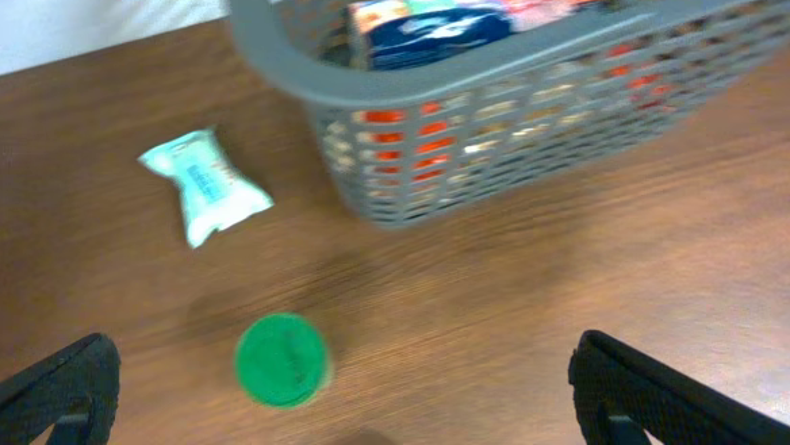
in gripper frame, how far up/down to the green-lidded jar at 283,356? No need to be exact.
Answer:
down: 17 centimeters
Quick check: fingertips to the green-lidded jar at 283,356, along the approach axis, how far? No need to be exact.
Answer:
17 centimeters
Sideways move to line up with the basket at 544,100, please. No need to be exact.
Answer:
right: 11 centimeters
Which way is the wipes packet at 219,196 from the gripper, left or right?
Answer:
left
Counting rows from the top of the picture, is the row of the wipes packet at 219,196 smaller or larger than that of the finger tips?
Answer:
smaller
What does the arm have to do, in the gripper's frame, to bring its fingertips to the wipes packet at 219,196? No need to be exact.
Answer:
left: 14 centimeters; down: 12 centimeters; forward: 33 centimeters
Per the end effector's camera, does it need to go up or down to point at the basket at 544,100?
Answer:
up
